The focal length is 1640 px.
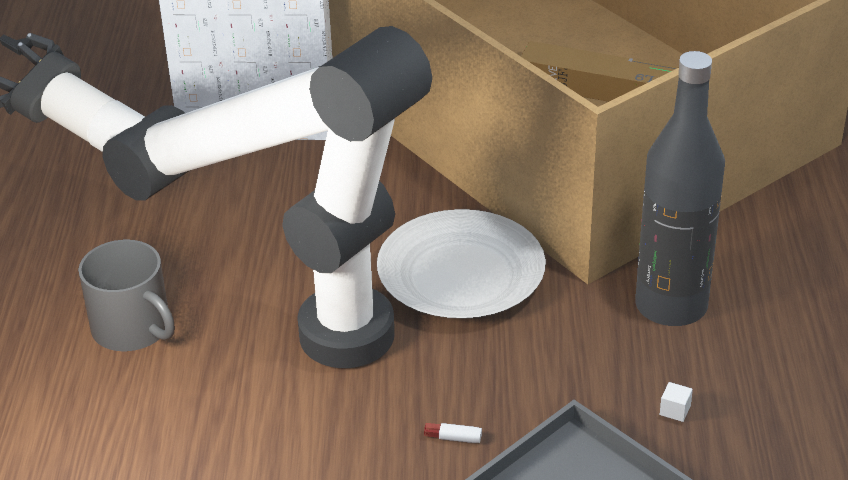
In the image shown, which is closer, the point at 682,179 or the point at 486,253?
the point at 682,179

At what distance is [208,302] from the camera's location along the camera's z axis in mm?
1735

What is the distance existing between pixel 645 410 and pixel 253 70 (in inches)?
24.66

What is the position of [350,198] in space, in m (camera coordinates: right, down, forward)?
(-0.068, -0.039, 1.524)

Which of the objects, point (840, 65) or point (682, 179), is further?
point (840, 65)

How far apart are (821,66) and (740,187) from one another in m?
0.16

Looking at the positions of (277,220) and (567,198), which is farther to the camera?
(277,220)

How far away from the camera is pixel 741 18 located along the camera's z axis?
196.6 cm

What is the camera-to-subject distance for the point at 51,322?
5.627ft

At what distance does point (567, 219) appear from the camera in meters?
1.73

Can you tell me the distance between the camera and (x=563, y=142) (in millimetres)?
1672

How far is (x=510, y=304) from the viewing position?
1689 millimetres

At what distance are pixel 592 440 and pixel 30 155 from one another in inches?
31.13

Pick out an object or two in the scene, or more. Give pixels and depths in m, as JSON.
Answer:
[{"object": "bottle", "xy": [681, 205], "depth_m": 1.591}, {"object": "block", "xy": [676, 401], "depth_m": 1.573}]

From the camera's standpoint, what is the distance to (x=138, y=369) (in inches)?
65.25

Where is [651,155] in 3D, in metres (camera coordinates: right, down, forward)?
(0.221, -0.082, 1.595)

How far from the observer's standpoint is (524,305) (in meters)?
1.72

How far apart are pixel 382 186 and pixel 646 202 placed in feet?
0.87
